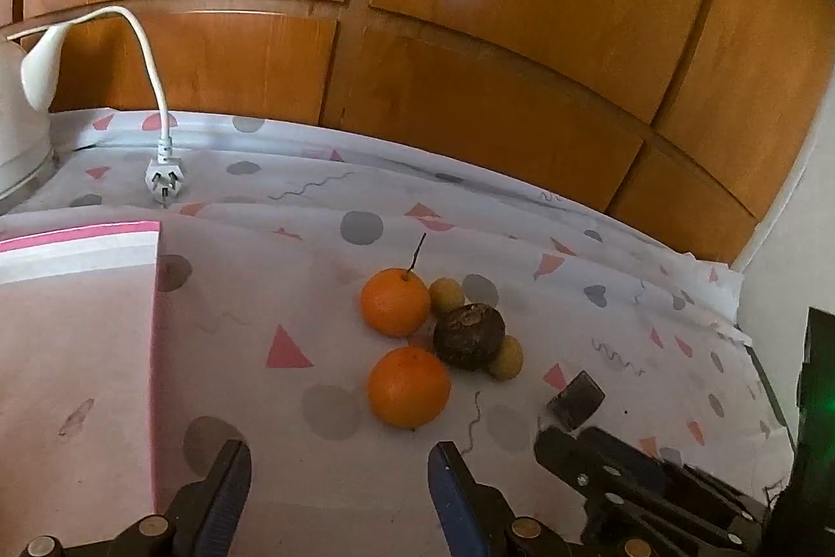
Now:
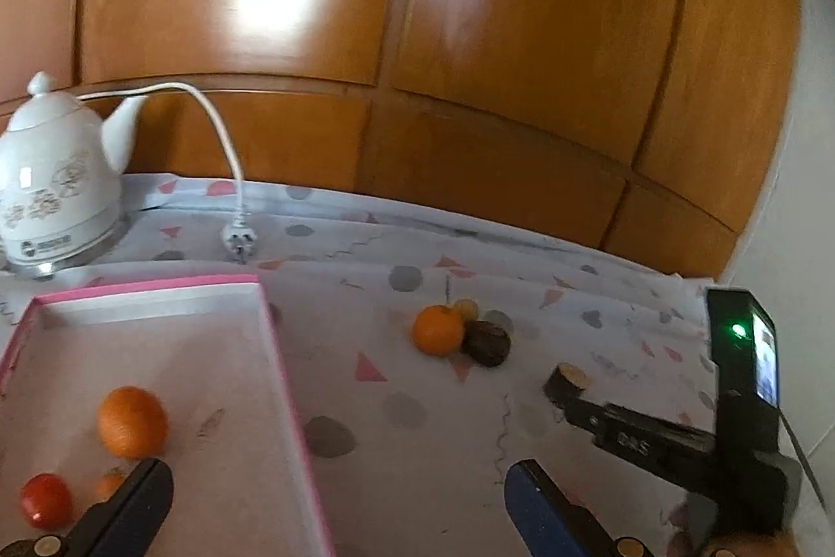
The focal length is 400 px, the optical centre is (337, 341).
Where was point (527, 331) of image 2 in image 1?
[514, 303]
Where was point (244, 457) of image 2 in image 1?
[106, 467]
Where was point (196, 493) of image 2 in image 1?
[48, 510]
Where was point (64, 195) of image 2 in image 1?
out of view
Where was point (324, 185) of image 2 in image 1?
[284, 117]
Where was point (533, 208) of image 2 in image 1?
[533, 157]
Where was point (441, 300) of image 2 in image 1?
[405, 262]
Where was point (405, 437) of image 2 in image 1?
[324, 451]
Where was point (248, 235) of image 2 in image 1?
[174, 173]
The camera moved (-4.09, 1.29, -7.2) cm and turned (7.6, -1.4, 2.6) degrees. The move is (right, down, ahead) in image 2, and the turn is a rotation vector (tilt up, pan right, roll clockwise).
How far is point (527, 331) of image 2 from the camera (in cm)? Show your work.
Same point in image 1: (514, 303)
Lens distortion: too large to triangulate
Estimated depth: about 35.4 cm
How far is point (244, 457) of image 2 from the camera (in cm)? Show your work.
Same point in image 1: (106, 467)
Lens distortion: too large to triangulate
Estimated depth: about 20.8 cm
